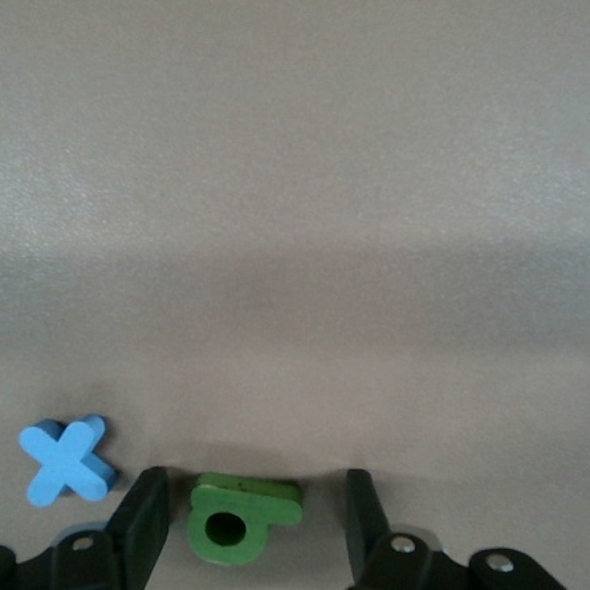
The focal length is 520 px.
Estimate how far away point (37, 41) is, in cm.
13.7
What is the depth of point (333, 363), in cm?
14.6
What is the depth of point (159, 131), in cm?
13.9
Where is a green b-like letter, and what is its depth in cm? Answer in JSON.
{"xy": [234, 508], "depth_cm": 14.5}
